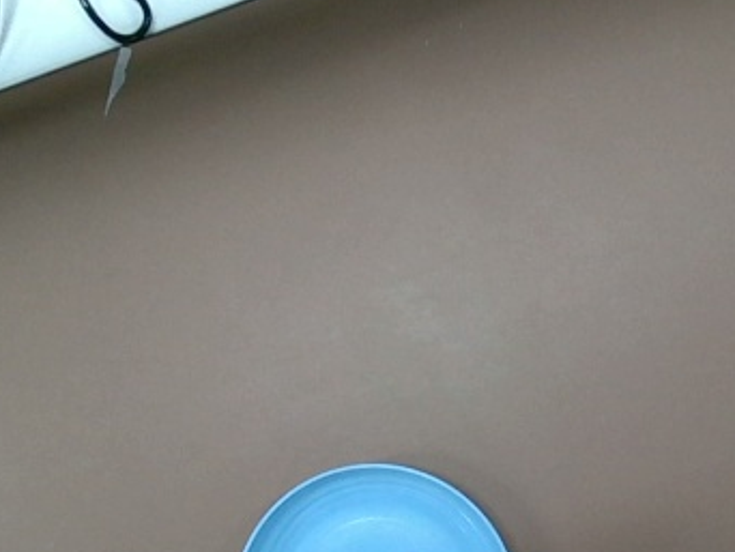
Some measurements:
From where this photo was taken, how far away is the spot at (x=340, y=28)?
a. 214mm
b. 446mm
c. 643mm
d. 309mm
c.
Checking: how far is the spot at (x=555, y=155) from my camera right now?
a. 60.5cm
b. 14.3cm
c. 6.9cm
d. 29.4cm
a.
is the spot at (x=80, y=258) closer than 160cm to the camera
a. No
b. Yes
b.
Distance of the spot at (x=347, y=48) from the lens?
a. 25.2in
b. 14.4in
a.
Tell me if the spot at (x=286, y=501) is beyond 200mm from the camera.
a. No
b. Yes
b.
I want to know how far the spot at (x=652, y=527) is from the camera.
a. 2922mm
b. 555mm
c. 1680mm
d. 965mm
b.
